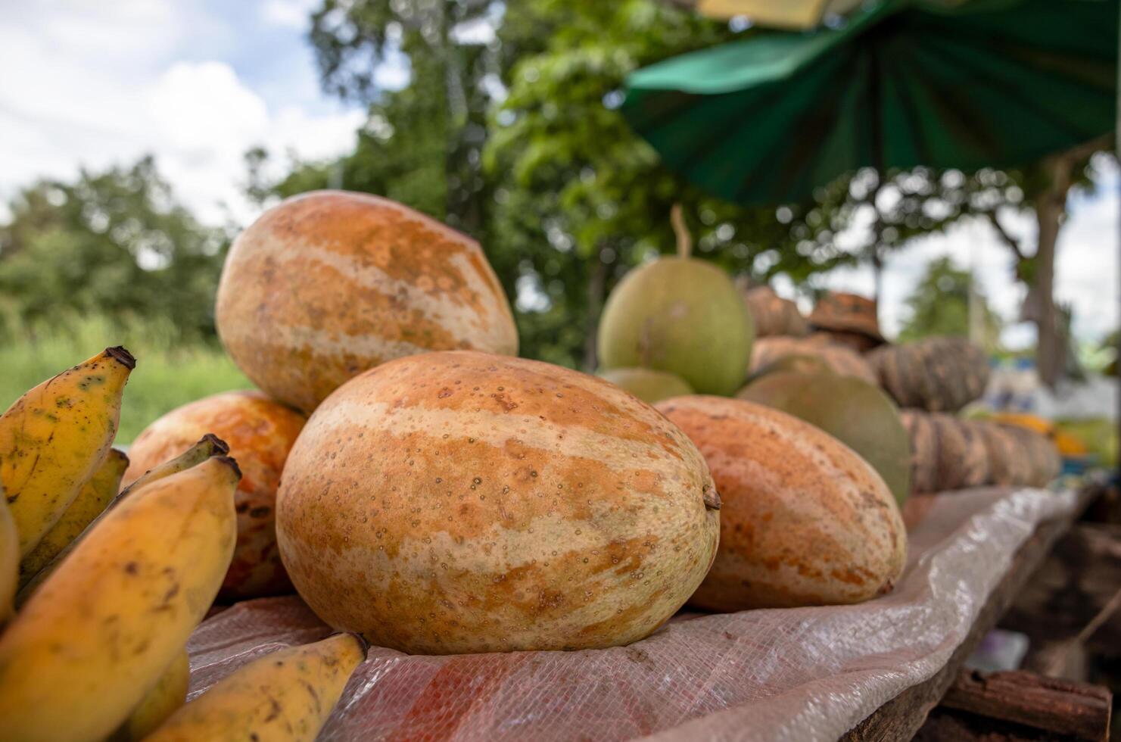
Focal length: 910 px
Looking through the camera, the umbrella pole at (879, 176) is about two hundred sixty-seven centimetres away.
